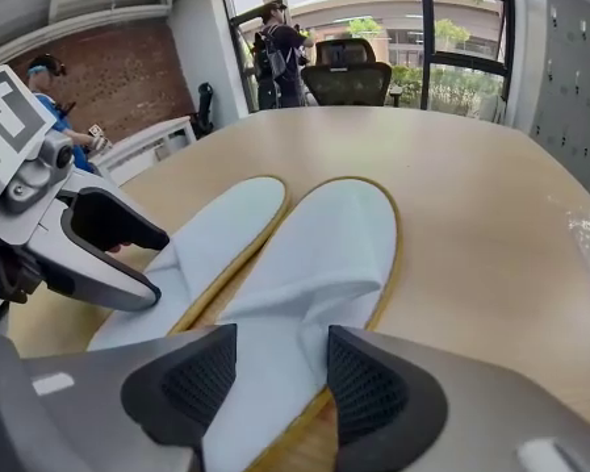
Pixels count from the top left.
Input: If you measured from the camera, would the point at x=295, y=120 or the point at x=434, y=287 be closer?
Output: Looks like the point at x=434, y=287.
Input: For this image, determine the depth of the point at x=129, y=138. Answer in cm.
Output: 119.6 cm.
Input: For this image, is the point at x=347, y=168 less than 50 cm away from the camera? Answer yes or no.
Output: yes
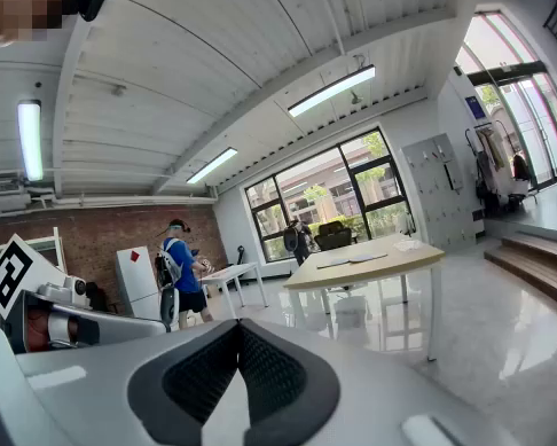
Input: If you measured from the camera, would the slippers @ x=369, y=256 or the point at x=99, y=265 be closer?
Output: Looks like the slippers @ x=369, y=256.
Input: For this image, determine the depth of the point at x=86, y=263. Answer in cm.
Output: 166.8 cm.
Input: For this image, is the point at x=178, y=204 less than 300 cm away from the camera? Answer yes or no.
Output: no
